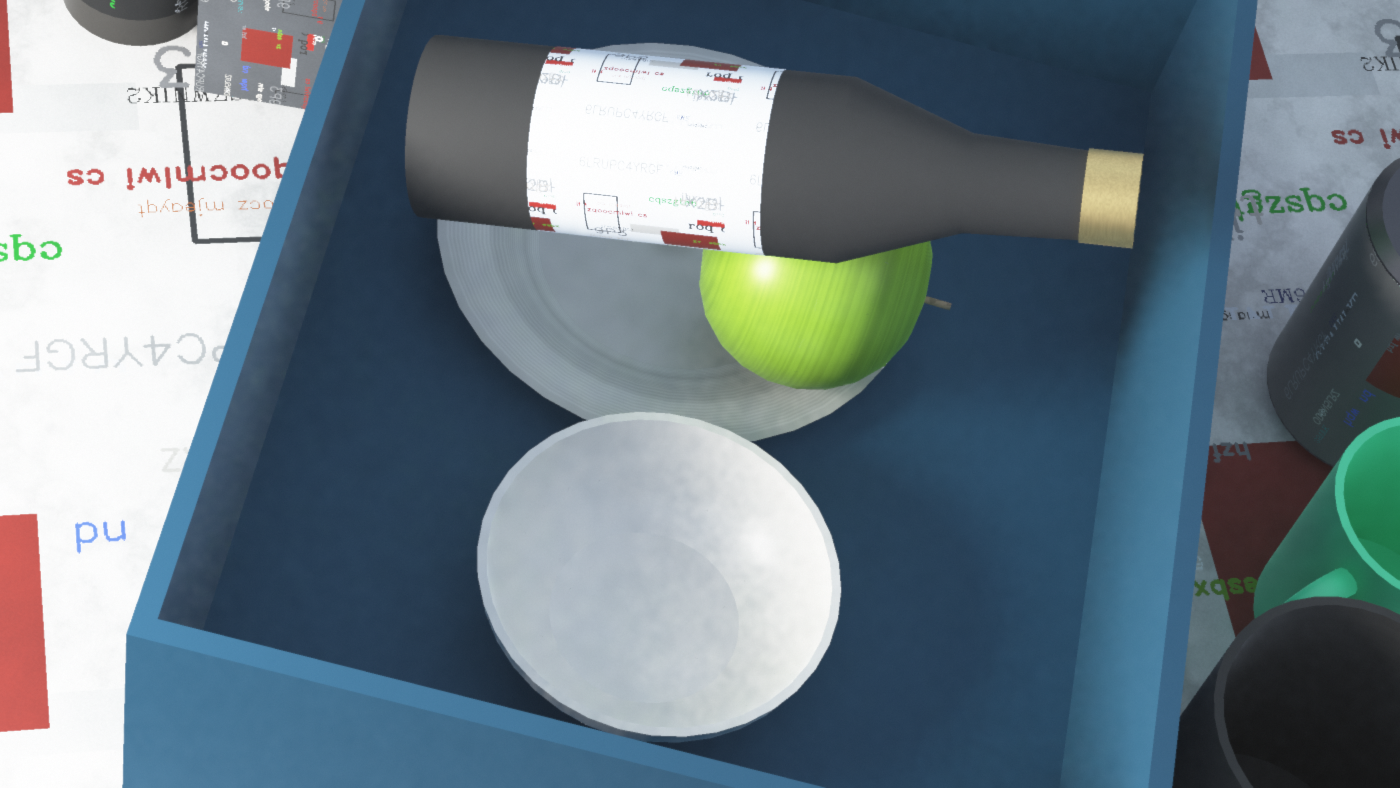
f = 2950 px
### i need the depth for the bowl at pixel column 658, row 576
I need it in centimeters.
99.2 cm.

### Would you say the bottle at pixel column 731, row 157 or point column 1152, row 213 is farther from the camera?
Point column 1152, row 213.

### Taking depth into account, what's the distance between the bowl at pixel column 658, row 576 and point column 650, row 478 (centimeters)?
3.4 cm.

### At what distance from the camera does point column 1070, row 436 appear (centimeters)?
105.7 cm.

